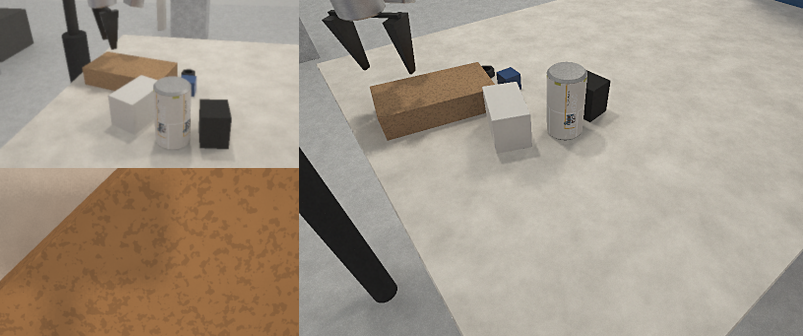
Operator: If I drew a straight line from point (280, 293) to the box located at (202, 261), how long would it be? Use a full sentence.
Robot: The real-world distance between point (280, 293) and the box located at (202, 261) is approximately 0.038 meters.
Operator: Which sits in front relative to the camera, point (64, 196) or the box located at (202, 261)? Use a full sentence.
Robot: Between the box located at (202, 261) and point (64, 196), the nearer to the camera turns out to be the box located at (202, 261).
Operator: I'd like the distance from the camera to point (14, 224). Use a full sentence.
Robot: Relative to the camera, point (14, 224) sits at a depth of 0.171 meters.
